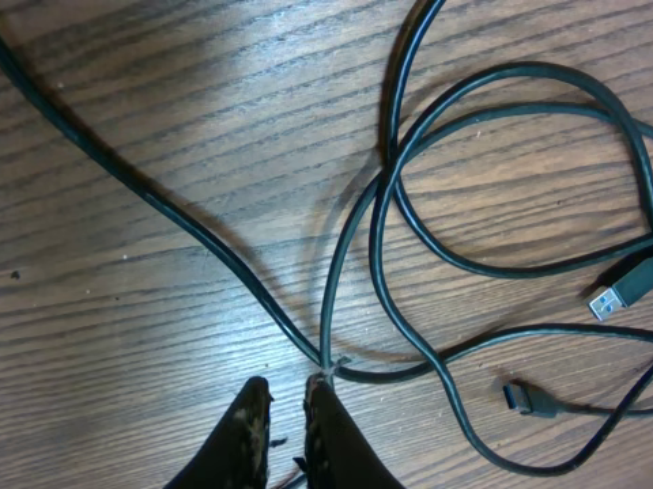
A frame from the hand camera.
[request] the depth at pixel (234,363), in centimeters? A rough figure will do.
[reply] 18cm from the camera.
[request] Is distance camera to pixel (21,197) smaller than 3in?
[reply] Nope
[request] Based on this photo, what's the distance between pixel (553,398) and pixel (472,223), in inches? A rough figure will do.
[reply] That's roughly 5in.
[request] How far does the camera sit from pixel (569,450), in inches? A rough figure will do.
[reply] It's about 11in away.
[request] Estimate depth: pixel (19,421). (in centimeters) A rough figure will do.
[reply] Pixel (19,421) sits about 17cm away.
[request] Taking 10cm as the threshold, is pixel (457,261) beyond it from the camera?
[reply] Yep
